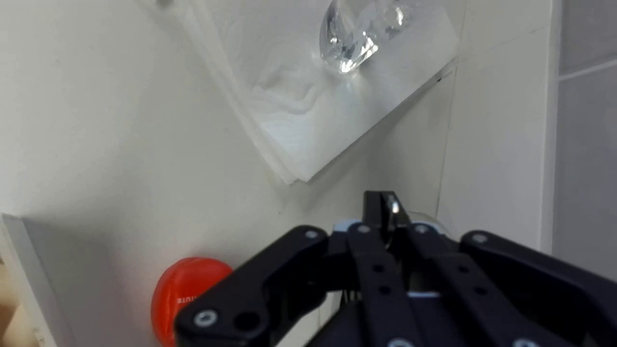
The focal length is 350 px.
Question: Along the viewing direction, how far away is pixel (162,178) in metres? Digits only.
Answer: 0.23

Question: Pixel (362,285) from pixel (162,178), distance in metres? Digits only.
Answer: 0.18

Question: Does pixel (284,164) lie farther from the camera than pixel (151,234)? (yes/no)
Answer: Yes

